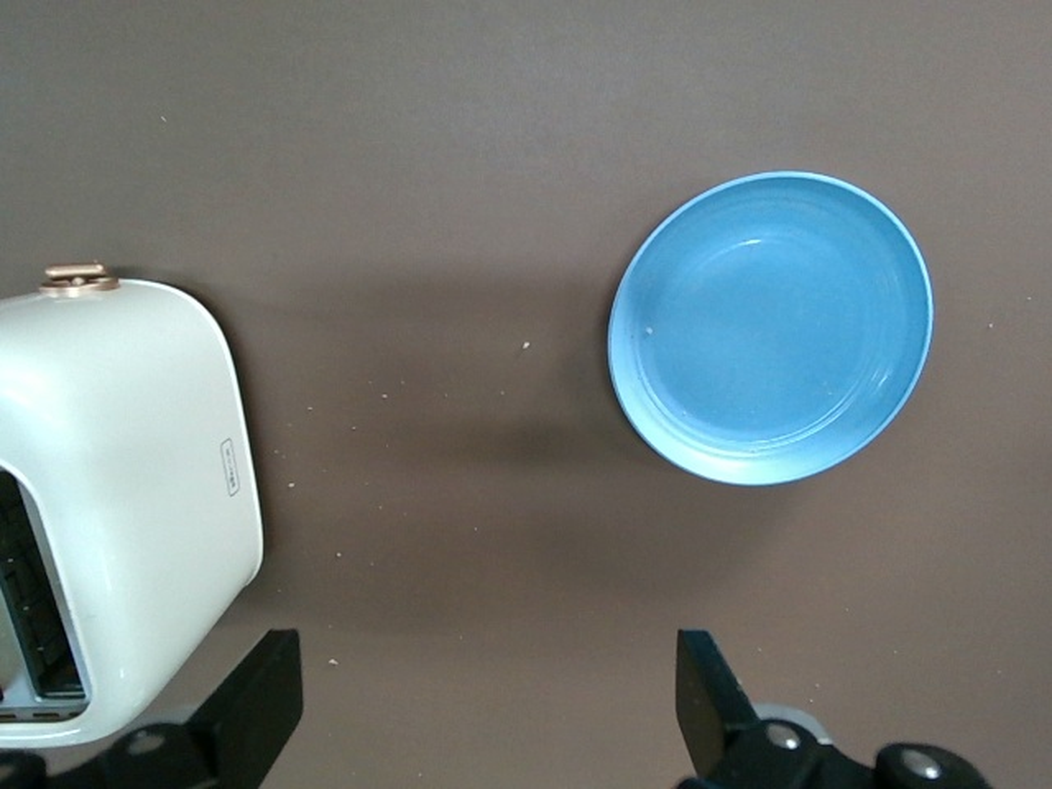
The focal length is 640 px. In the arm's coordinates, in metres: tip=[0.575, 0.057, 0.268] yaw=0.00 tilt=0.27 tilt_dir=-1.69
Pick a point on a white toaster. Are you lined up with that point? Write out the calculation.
White toaster: pixel (124, 493)
Where the gripper would land: (527, 348)
Offset right in the image ≈ -0.192 m
Offset up in the image ≈ -0.029 m
Image right, in the arm's axes = (cos(yaw), sin(yaw)) = (cos(0.00), sin(0.00)) = (1.000, 0.000)
Image up, in the arm's axes = (-sin(yaw), cos(yaw)) = (0.000, 1.000)
Move = offset right × image right + offset up × image up = -0.192 × (1.000, 0.000) + (-0.029) × (0.000, 1.000) = (-0.192, -0.029) m
Goal = tip + move = (0.575, 0.057) + (-0.192, -0.029) = (0.383, 0.028) m
Length of the move = √((-0.192)² + (-0.029)²) = 0.194 m
Lined up (within 0.02 m)? 0.194 ≥ 0.02, so no
